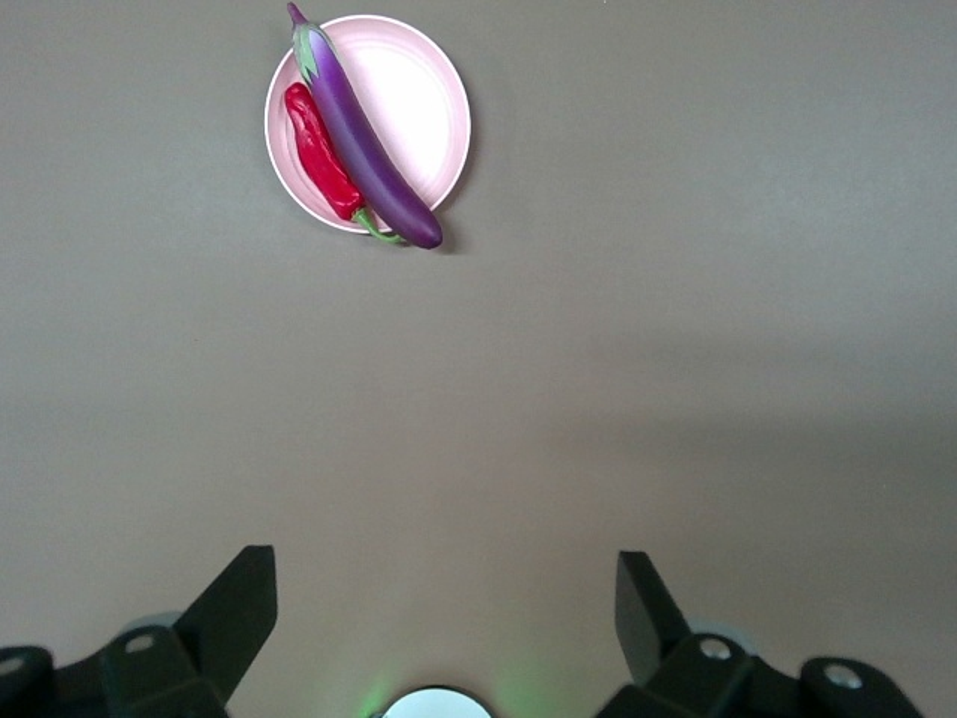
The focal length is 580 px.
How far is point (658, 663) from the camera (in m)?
0.113
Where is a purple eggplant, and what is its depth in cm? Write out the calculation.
Location: (356, 145)
Opposite edges: (293, 30), (422, 248)
Span in the image = √((422 - 293)² + (248 - 30)²) = 253 px
True span ≈ 22.1 cm
Depth = focal length × true span / span in the image = 580 × 22.1 / 253 = 50.7 cm
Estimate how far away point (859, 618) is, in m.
0.652
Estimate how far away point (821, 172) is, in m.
0.566
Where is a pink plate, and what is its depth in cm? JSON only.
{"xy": [410, 90], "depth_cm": 55.8}
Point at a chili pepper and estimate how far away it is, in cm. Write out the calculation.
Location: (323, 168)
Opposite edges: (284, 95), (372, 235)
Span in the image = √((372 - 284)² + (235 - 95)²) = 165 px
True span ≈ 15.5 cm
Depth = focal length × true span / span in the image = 580 × 15.5 / 165 = 54.5 cm
